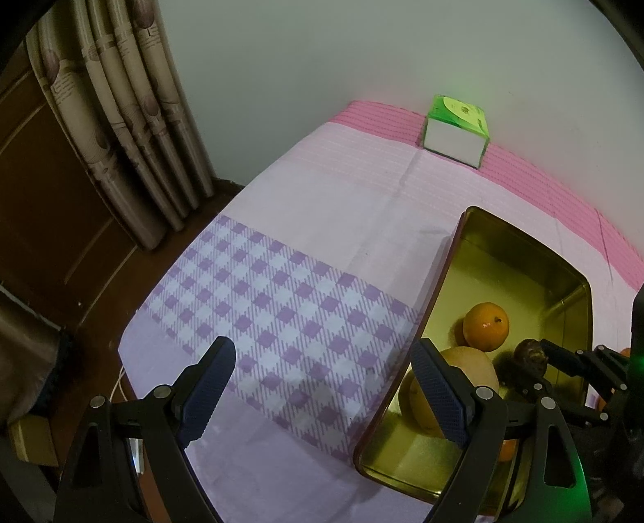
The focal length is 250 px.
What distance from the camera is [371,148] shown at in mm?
332

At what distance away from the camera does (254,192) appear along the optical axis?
0.287 m

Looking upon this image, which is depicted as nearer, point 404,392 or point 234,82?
point 404,392

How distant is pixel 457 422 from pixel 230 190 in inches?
42.95

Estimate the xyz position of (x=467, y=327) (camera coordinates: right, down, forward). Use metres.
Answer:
(0.114, 0.050, 0.169)

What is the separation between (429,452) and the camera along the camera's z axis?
13.4 cm

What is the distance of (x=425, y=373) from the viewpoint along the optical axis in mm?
93

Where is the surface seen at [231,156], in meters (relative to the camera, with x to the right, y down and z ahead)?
(-0.324, -0.380, 0.816)

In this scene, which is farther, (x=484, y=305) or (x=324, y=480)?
(x=484, y=305)

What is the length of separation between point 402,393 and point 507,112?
47.2 cm

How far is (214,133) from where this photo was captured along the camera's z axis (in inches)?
29.87

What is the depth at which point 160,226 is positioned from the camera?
84.9 cm

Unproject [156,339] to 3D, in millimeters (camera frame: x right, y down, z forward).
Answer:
(-154, 71, 191)

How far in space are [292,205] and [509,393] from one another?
0.287 m

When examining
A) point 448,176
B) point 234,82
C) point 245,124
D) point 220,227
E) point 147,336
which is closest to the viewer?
point 147,336

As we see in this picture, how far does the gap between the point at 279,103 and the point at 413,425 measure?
68.0 centimetres

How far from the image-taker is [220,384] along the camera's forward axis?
8.7cm

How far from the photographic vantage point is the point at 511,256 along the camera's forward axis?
208mm

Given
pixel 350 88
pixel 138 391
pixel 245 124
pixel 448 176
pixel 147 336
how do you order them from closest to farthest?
1. pixel 138 391
2. pixel 147 336
3. pixel 448 176
4. pixel 350 88
5. pixel 245 124

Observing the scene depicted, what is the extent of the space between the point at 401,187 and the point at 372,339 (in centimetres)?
18.5

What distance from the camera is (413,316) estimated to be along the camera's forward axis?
0.646 feet

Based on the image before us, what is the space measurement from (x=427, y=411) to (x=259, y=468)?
5.00 inches

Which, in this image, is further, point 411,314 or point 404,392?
point 411,314
